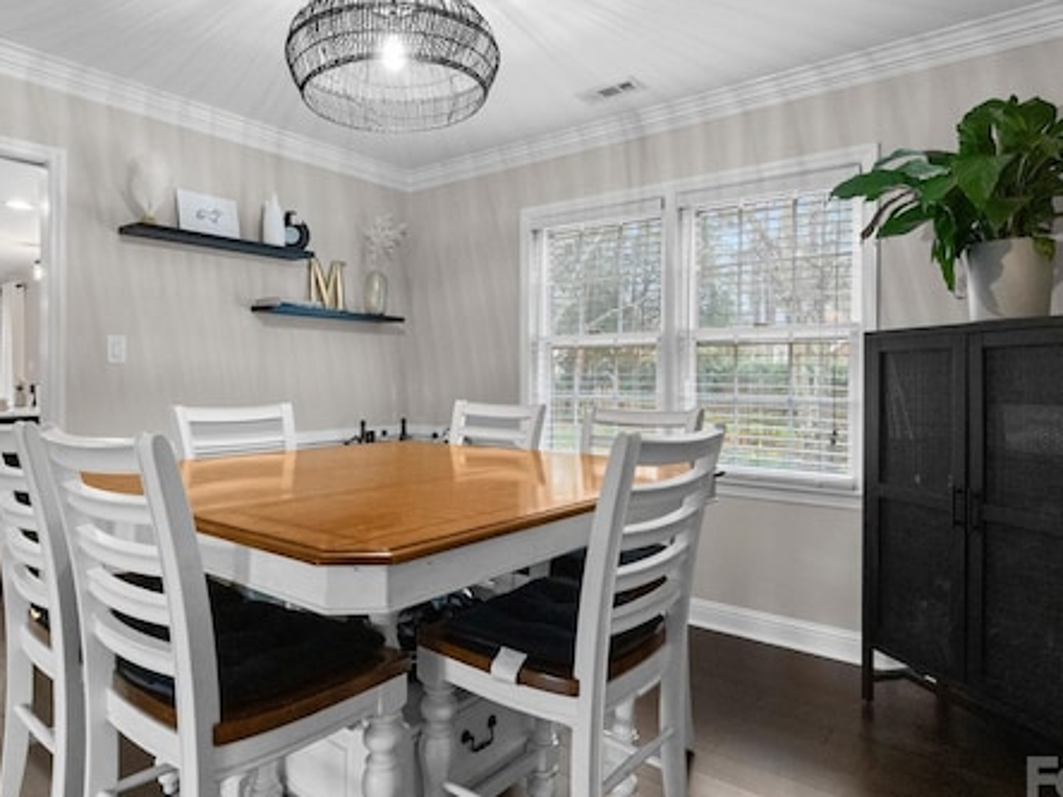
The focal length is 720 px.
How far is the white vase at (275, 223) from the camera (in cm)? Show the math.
Endpoints: (274, 194), (274, 246)
Actual size ~ 26.9 cm
Apparent size = 246 - 194 = 52 px
Depth = focal length * actual size / apparent size = 720 * 26.9 / 52 = 372.5 cm
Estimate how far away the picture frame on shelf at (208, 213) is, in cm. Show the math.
Endpoints: (175, 208), (239, 220)
Actual size ~ 31.0 cm
Apparent size = sqrt((239 - 175)**2 + (220 - 208)**2) = 65 px
Depth = focal length * actual size / apparent size = 720 * 31.0 / 65 = 343.4 cm
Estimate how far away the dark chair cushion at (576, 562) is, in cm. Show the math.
Endpoints: (558, 577), (658, 545)
Actual size ~ 31.6 cm
Apparent size = sqrt((658 - 558)**2 + (577 - 545)**2) = 105 px
Depth = focal length * actual size / apparent size = 720 * 31.6 / 105 = 216.7 cm
